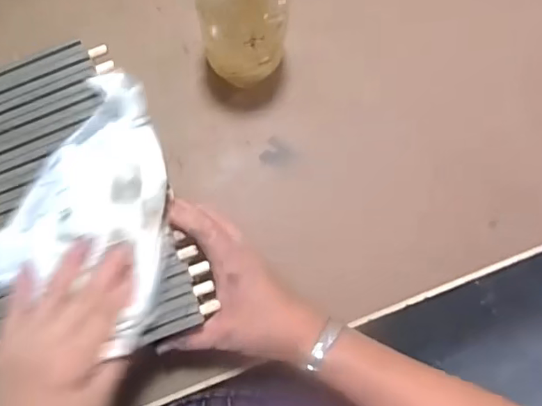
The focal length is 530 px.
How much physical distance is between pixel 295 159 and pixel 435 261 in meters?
0.159

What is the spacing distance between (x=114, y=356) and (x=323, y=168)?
0.281 meters

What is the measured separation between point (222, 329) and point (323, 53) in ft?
0.957

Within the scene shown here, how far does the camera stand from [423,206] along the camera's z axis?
1.806 ft

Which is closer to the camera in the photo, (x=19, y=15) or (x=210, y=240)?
(x=210, y=240)

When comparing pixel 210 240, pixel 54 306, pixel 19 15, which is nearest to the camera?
pixel 54 306

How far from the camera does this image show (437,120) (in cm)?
56.7

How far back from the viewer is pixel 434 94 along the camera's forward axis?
56.9 centimetres

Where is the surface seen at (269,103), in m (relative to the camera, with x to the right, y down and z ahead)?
(-0.006, -0.098, 0.536)

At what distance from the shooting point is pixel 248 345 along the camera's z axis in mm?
424

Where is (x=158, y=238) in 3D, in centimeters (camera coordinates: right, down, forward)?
(-8.2, 2.5, 36.9)

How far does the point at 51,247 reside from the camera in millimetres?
371

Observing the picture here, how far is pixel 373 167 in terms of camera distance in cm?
55.1

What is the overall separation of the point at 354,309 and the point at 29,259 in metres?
0.286

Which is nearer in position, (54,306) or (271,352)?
(54,306)

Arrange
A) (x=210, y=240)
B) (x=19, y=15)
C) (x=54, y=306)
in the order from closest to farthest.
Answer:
(x=54, y=306) < (x=210, y=240) < (x=19, y=15)

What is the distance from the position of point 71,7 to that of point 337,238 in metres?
0.357

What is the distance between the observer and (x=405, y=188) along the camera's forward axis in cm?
55.3

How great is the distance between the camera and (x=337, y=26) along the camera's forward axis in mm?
546

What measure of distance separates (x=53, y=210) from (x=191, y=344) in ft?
0.489

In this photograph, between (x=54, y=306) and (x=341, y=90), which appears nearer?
(x=54, y=306)

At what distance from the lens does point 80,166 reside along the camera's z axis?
1.234ft

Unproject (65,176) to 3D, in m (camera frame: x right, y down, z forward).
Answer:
(-0.156, -0.020, 0.377)
